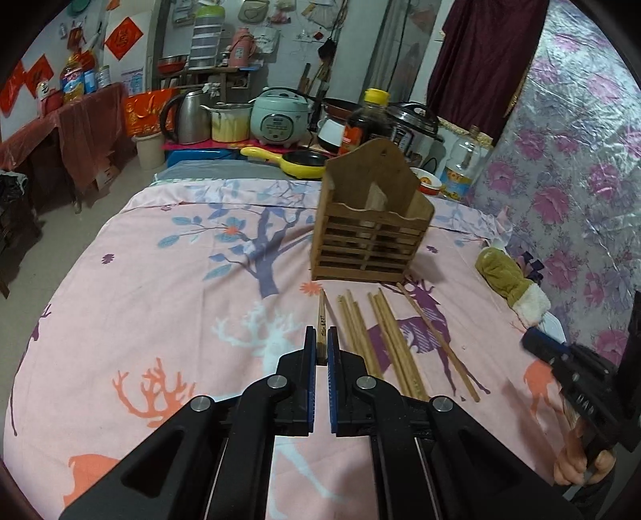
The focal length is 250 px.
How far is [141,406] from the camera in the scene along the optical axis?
0.538 feet

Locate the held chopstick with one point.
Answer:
(321, 320)

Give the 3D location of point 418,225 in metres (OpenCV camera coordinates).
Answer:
(0.128, -0.063, 0.305)

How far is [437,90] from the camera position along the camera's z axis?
0.783 metres

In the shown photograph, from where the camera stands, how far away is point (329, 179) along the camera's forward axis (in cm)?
28.0

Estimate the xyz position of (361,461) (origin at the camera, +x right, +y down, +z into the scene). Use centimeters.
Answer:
(3.6, 17.6, 17.7)

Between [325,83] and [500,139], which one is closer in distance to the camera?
[500,139]

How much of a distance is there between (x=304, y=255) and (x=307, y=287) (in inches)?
2.70

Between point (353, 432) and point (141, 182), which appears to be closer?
point (353, 432)

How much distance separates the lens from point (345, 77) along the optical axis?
1.659m

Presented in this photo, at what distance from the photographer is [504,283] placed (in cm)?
38.6

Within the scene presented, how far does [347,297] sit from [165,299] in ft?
0.789

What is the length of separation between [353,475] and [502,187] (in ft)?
2.766

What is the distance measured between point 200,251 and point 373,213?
25.5 centimetres

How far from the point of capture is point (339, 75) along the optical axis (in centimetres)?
164.0

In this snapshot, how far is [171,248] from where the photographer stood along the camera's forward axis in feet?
1.092

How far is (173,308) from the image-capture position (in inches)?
10.17

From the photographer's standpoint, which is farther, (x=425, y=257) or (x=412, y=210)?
(x=425, y=257)
